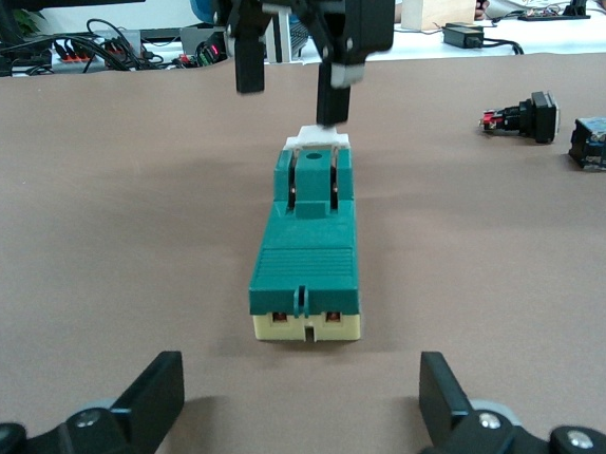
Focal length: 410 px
[request] How big a vertical shift, in the gripper's frame, aims the gripper at the load switch at pixel x=306, y=247?
[reply] Go 1.9in up.
[request] Along the direction of approach, how far does the load switch at pixel x=306, y=247 lie ahead of the tips?
[reply] 0.8in more.
